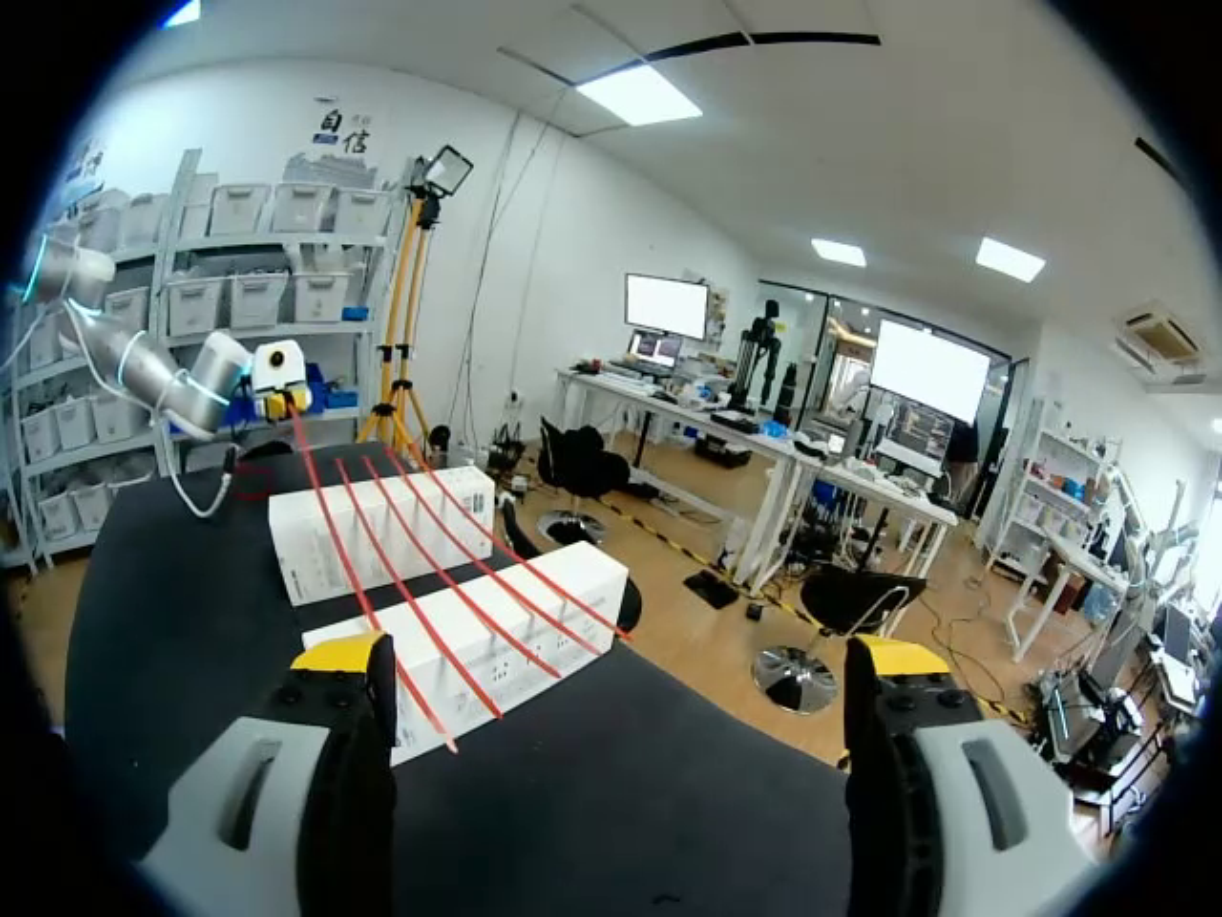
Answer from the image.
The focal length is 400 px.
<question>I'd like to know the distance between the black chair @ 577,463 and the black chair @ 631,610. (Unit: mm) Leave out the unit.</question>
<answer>1038</answer>
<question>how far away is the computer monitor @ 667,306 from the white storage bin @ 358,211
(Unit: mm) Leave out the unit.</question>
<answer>1886</answer>
